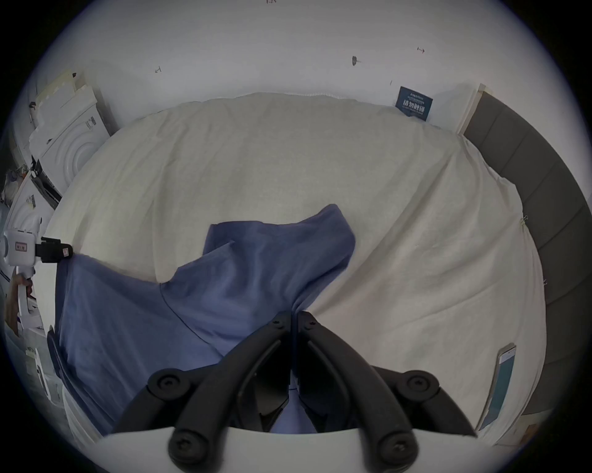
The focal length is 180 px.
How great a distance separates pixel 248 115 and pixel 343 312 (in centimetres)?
52.8

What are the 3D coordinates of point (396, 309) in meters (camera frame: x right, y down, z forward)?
(0.112, 0.081, 0.165)

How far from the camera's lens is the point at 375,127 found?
0.386 meters

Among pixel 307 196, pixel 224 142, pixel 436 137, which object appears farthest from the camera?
pixel 436 137

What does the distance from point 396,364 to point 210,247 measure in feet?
0.837

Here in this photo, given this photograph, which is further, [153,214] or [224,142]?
[224,142]

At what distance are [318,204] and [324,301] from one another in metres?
0.126

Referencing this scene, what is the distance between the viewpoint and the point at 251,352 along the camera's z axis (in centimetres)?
6.2

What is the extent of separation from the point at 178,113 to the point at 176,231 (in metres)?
0.671

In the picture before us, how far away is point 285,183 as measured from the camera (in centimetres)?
25.5

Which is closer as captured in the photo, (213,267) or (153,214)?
(213,267)

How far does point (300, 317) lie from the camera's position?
9.5 centimetres

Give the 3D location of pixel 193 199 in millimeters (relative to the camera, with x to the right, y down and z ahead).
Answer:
(-160, -58, 239)

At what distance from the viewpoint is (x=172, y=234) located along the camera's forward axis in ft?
0.682

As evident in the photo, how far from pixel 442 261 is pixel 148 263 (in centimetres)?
40.9

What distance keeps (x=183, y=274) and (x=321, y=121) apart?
1.462ft

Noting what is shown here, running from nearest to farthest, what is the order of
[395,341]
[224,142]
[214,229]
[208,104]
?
[395,341], [214,229], [224,142], [208,104]

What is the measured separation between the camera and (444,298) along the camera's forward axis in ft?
0.539

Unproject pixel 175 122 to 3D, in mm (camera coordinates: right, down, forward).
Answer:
(-428, -407, 439)

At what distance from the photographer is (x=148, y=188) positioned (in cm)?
25.8

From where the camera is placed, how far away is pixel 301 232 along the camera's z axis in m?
0.194

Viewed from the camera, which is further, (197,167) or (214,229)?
(197,167)

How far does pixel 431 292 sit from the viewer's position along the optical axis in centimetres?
17.0
